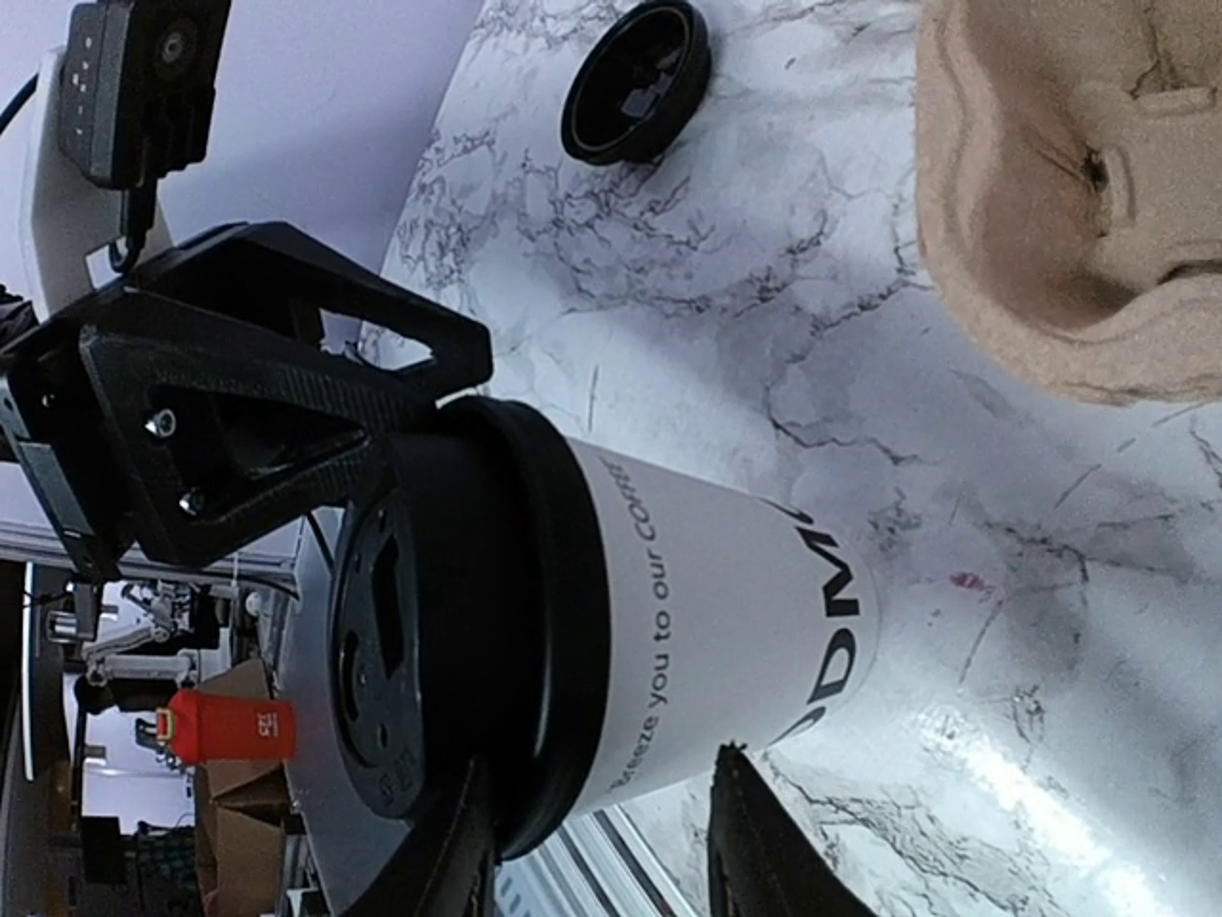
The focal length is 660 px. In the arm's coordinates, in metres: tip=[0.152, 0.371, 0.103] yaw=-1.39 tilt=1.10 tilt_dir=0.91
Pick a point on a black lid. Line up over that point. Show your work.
Black lid: at (642, 81)
Spot straight below the gripper: (602, 787)
Offset right in the image ≈ -0.079 m, after correcting for the viewing angle (in raw pixels, the point is right of the landing spot)
Offset up in the image ≈ 0.271 m
Image right, in the arm's axes = (cos(yaw), sin(yaw)) = (cos(-1.39), sin(-1.39)) = (0.180, -0.984)
Image up, in the arm's axes = (-sin(yaw), cos(yaw)) = (0.984, 0.180)
Move = offset right × image right + offset up × image up = -0.079 × (0.180, -0.984) + 0.271 × (0.984, 0.180) = (0.252, 0.127) m
New position = tip + move = (0.152, 0.371) + (0.252, 0.127) = (0.404, 0.498) m
Length of the move = √(0.252² + 0.127²) = 0.282 m
Lined up before the move (within 0.02 m)? 0.282 ≥ 0.02, so no
